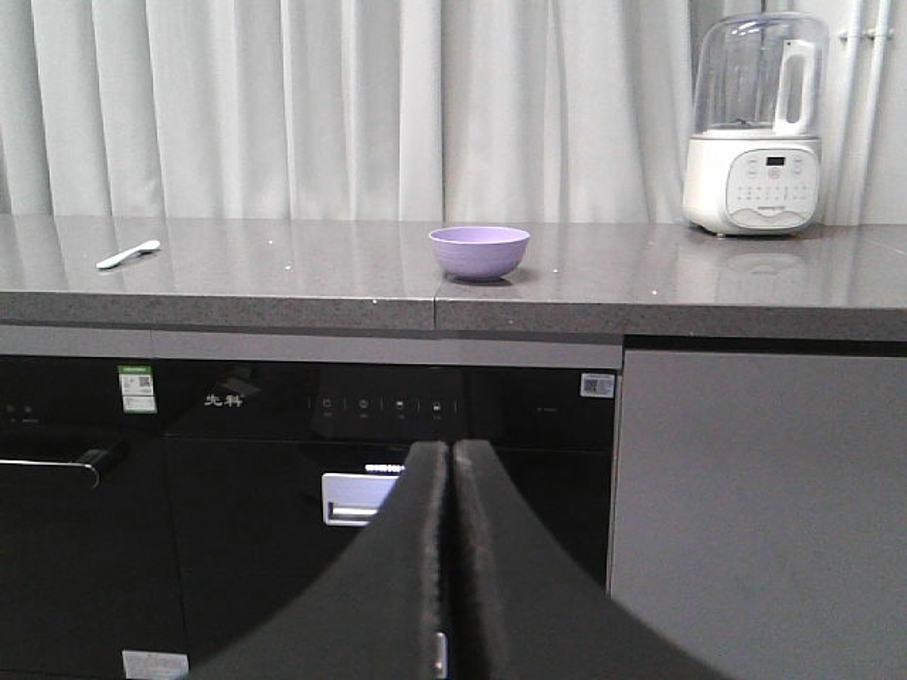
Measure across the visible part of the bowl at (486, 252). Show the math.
Real size: about 11.4 cm
Edges: (434, 252), (523, 252)
Size in pixels = 523 - 434 = 89 px
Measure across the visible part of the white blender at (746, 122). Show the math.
Real size: about 20.6 cm
Edges: (694, 120), (816, 126)
Size in pixels = sqrt((816 - 694)^2 + (126 - 120)^2) = 122 px
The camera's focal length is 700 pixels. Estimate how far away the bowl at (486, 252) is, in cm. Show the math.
Depth = focal length * real size / size in pixels = 700 * 11.4 / 89 = 89.7 cm
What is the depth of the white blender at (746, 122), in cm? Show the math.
Depth = focal length * real size / size in pixels = 700 * 20.6 / 122 = 118.2 cm
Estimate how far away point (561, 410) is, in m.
0.876
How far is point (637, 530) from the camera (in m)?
0.910
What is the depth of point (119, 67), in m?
1.437
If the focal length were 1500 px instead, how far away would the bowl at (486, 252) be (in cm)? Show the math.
Depth = focal length * real size / size in pixels = 1500 * 11.4 / 89 = 192.1 cm
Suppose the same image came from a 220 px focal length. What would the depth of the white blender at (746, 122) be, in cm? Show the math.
Depth = focal length * real size / size in pixels = 220 * 20.6 / 122 = 37.1 cm
